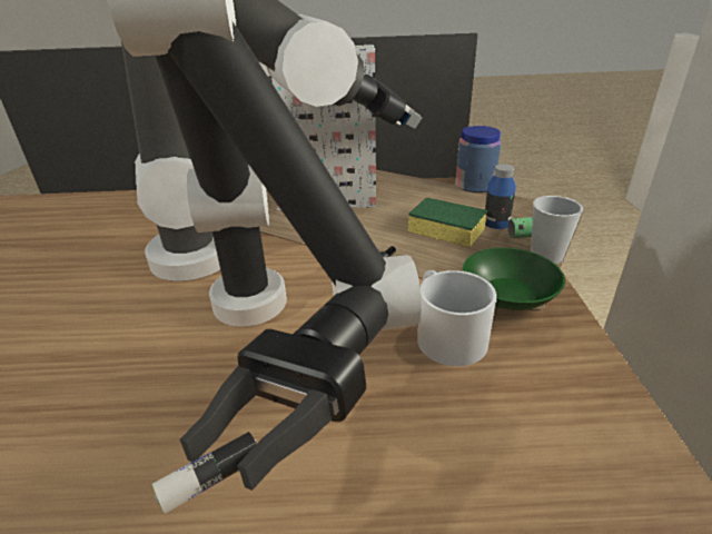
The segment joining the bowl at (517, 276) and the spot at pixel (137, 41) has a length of 55.3 cm.
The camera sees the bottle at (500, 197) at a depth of 79.9 cm.
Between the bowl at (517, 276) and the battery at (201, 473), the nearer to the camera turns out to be the battery.
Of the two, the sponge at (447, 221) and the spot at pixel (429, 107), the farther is the spot at pixel (429, 107).
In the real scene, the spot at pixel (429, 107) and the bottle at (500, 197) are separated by 54.7 cm, point to point.
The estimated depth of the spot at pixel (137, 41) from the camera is 37.2 cm.
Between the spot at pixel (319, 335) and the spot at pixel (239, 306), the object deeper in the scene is the spot at pixel (239, 306).
